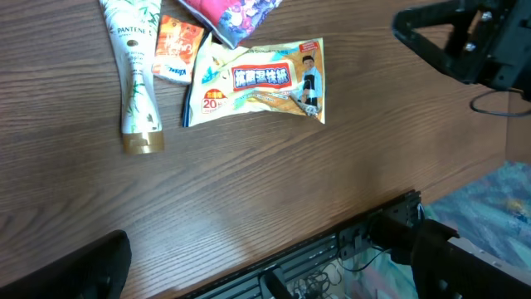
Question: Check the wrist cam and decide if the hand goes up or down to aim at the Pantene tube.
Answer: up

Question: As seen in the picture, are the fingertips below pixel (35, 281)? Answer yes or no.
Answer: no

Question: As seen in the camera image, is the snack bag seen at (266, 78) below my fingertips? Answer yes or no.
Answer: no

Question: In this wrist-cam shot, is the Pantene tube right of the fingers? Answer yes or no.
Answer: no

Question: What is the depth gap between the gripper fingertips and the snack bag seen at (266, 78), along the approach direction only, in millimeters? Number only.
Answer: 320

